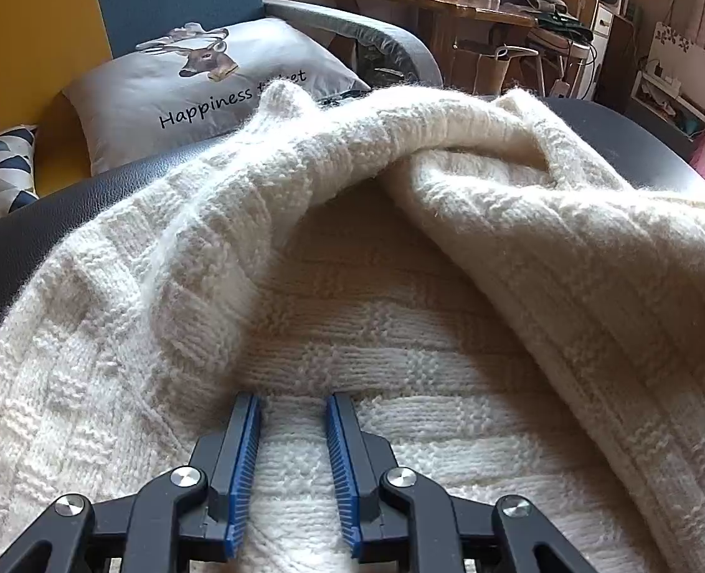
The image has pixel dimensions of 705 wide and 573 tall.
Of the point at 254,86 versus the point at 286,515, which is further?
the point at 254,86

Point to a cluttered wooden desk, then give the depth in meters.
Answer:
(430, 2), 0.767 meters

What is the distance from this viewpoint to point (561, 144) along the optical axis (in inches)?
7.44

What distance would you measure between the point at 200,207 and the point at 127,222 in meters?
0.051

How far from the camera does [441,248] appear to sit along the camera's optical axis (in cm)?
14.9

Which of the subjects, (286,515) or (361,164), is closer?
(286,515)

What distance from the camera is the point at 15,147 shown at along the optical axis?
438mm

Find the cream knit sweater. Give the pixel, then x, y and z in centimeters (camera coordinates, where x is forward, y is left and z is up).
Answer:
(362, 304), at (13.8, -0.4, -0.7)

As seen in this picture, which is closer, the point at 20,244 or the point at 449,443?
the point at 449,443

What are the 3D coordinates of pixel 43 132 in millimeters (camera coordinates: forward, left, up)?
(546, 616, 331)

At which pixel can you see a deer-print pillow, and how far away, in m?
(201, 80), 0.537 m

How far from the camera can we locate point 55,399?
9.9cm

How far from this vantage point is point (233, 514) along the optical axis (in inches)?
2.70

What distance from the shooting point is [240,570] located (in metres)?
0.078

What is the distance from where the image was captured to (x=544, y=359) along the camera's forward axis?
0.394ft

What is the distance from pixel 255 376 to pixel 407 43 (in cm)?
59.4

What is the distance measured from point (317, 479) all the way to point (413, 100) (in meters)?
0.152

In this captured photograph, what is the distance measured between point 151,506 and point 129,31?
85.4cm

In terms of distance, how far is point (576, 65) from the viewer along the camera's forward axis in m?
1.256

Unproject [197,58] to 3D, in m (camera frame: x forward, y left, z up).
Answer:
(0.545, 0.256, 0.408)
